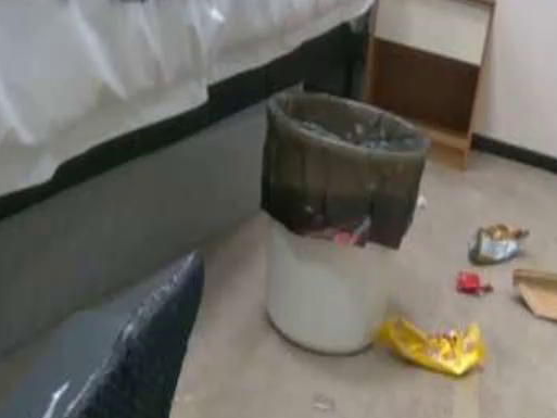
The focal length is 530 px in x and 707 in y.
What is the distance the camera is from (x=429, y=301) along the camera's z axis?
3.234 ft

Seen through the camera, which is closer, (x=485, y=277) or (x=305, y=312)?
(x=305, y=312)

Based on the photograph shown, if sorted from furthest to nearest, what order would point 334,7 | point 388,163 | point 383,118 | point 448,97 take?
point 448,97 > point 334,7 > point 383,118 > point 388,163

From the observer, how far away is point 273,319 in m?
0.836

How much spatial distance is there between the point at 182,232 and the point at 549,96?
4.915ft

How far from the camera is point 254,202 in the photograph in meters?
1.208

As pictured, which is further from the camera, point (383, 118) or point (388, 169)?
point (383, 118)

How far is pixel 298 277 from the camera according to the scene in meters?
0.778

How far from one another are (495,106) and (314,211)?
146.3 cm

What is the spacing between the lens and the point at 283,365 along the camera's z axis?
0.765 meters

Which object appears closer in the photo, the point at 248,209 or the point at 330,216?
the point at 330,216

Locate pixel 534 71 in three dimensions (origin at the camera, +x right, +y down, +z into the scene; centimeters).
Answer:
(94.2, -38.5, 185.7)

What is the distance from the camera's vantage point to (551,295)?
1002 mm

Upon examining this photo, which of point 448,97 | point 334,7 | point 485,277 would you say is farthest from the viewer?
point 448,97

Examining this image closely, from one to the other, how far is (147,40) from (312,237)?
27.6 cm

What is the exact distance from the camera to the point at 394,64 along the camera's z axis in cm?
195.4

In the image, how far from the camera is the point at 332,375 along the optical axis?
76.1 centimetres

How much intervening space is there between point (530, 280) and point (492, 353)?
8.72 inches

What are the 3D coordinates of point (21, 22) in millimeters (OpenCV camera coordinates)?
(-216, -118, 497)

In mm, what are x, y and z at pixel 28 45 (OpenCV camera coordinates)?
(-215, -106, 509)

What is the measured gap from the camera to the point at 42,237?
714 millimetres

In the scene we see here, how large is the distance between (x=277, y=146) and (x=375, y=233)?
0.544ft

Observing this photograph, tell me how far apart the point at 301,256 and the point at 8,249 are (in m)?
0.360
